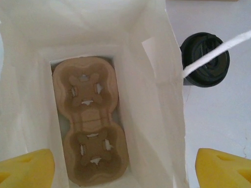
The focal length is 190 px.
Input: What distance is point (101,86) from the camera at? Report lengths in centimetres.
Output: 36.3 cm
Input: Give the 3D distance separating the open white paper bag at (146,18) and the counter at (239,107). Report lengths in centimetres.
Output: 39.6 cm
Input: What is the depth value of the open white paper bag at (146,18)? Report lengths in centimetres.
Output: 16.1 cm
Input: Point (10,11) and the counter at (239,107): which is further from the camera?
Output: the counter at (239,107)
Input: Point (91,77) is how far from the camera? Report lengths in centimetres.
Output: 36.2 cm
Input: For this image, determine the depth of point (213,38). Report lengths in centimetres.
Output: 29.6 cm
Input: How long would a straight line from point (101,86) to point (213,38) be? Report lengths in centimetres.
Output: 20.6 cm
